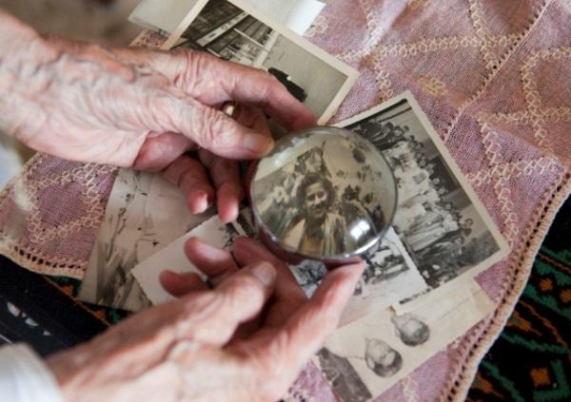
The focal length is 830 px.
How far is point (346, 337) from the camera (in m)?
0.42
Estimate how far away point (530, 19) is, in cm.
48.6
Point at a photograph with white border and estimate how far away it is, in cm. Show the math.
Pixel: (431, 197)
Edge pixels: (385, 102), (471, 277)
Size in the image = √((471 - 385)² + (277 - 102)²) = 195 px
Physical size ≈ 10.4 cm
Depth = focal length · physical size / size in the image = 830 · 10.4 / 195 = 44.3 cm
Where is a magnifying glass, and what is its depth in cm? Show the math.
Pixel: (323, 195)
Edge pixels: (250, 202), (395, 187)
Size in the image = √((395 - 250)² + (202 - 187)²) = 146 px
Physical size ≈ 7.4 cm
Depth = focal length · physical size / size in the image = 830 · 7.4 / 146 = 42.1 cm
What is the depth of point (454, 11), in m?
0.49
